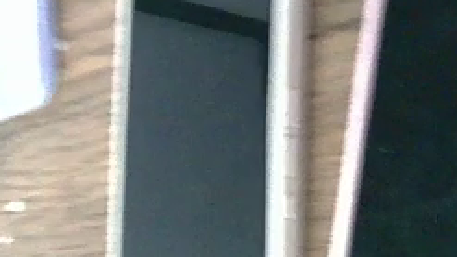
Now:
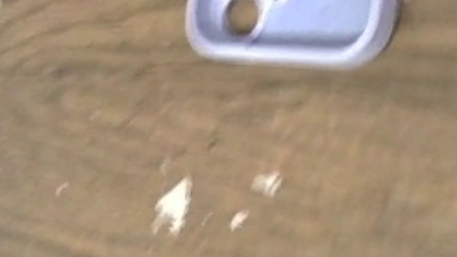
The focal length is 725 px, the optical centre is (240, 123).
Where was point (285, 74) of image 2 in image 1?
[13, 126]
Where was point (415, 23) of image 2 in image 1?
[67, 64]
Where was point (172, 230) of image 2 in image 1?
out of view
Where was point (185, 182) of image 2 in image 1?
out of view
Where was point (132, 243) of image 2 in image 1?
out of view
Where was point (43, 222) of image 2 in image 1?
out of view
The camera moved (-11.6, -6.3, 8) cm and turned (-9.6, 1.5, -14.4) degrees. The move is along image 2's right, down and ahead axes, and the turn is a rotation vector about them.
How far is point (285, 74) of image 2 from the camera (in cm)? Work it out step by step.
Same point in image 1: (13, 126)
Lens distortion: small
With the camera's turn undone = (13, 126) rotated by (9.6, -1.5, 14.4) degrees = (9, -57)
Parallax in x = 9 - 285 = -276 px
Pixels from centre = 9 - 240 = -231 px
Depth = (focal length * move right - pixels from centre * move ahead) / parallax = (725 * (-11.6) - (-231) * 8) / (-276) = (-8410 - (-1848)) / (-276) = -6562 / (-276) = 23.8 cm
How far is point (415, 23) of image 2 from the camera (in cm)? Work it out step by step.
Same point in image 1: (67, 64)
Lens distortion: small
With the camera's turn undone = (67, 64) rotated by (9.6, -1.5, 14.4) degrees = (77, -107)
Parallax in x = 77 - 415 = -338 px
Pixels from centre = 77 - 240 = -163 px
Depth = (focal length * move right - pixels from centre * move ahead) / parallax = (725 * (-11.6) - (-163) * 8) / (-338) = (-8410 - (-1304)) / (-338) = -7106 / (-338) = 21.0 cm
